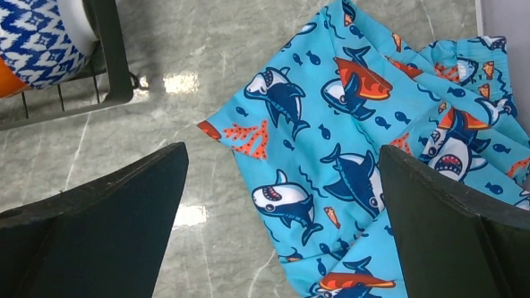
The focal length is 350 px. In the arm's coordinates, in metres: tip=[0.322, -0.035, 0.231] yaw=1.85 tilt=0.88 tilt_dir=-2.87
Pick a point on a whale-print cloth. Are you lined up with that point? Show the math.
Whale-print cloth: pixel (346, 89)
Where the gripper would land if lowered straight down: (287, 128)
Offset right in the image ≈ 0.057 m
Offset up in the image ≈ 0.038 m
Image right, in the arm's axes = (cos(yaw), sin(yaw)) = (cos(1.85), sin(1.85)) = (-0.276, 0.961)
Image up, in the arm's axes = (-sin(yaw), cos(yaw)) = (-0.961, -0.276)
Move = offset right × image right + offset up × image up = 0.057 × (-0.276, 0.961) + 0.038 × (-0.961, -0.276) = (-0.052, 0.044) m
Goal = tip + move = (0.322, -0.035) + (-0.052, 0.044) = (0.270, 0.009) m
Distance to move = √((-0.052)² + 0.044²) = 0.068 m
Lined up (within 0.02 m)? 0.068 ≥ 0.02, so no
